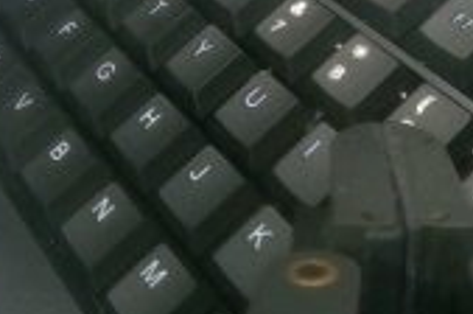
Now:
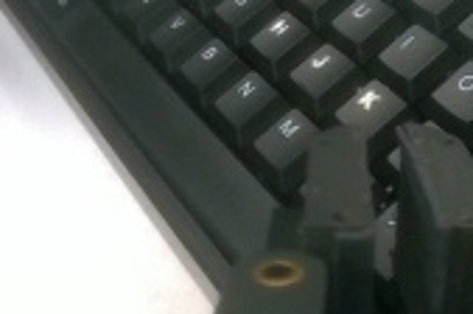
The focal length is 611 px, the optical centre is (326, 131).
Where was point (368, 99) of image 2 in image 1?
[257, 235]
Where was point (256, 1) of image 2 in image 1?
[122, 75]
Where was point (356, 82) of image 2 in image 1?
[246, 202]
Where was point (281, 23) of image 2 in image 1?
[152, 111]
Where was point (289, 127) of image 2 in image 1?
[154, 273]
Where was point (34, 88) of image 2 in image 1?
out of view
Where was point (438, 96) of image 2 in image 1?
hidden
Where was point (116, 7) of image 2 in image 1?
out of view
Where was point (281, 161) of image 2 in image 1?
out of view
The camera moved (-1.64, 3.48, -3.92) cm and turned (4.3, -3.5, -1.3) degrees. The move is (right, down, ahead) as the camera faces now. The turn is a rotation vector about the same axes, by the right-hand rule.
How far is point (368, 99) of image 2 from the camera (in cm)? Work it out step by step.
Match in image 1: (257, 235)
Lens distortion: small
Corrected for the turn = (257, 235) rotated by (-4.3, 3.5, 1.3) degrees = (291, 281)
Parallax in y = 281 - 99 = 182 px
Pixels from centre = 281 - 131 = 150 px
Depth = (focal length * move down - pixels from centre * move ahead) / parallax = (611 * 3.48 - 150 * (-3.92)) / 182 = (2126.28 - (-588)) / 182 = 2714.28 / 182 = 14.9 cm
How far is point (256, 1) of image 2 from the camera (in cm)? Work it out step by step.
Match in image 1: (122, 75)
Lens distortion: small
Corrected for the turn = (122, 75) rotated by (-4.3, 3.5, 1.3) degrees = (164, 118)
Parallax in y = 118 - 1 = 117 px
Pixels from centre = 118 - 131 = -13 px
Depth = (focal length * move down - pixels from centre * move ahead) / parallax = (611 * 3.48 - (-13) * (-3.92)) / 117 = (2126.28 - 50.96) / 117 = 2075.32 / 117 = 17.7 cm
